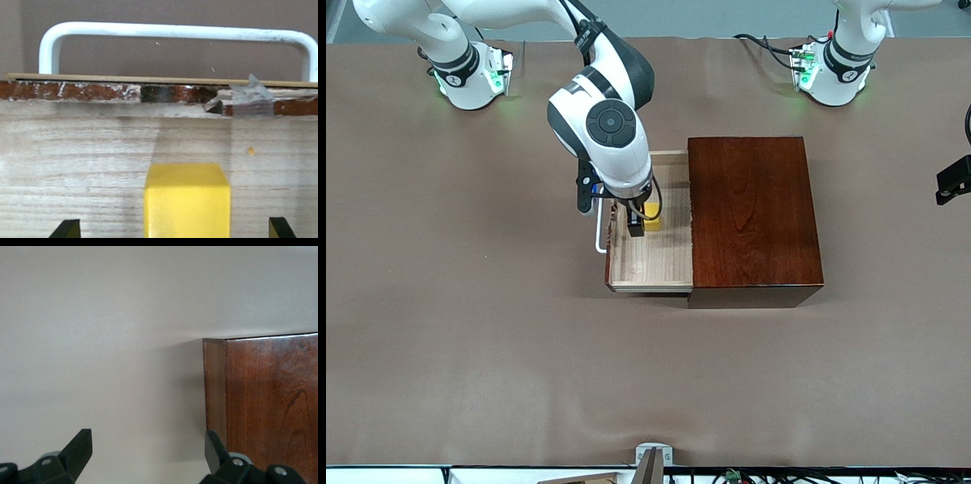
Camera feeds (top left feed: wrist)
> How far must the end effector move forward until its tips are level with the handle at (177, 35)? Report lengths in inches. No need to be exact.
1 inch
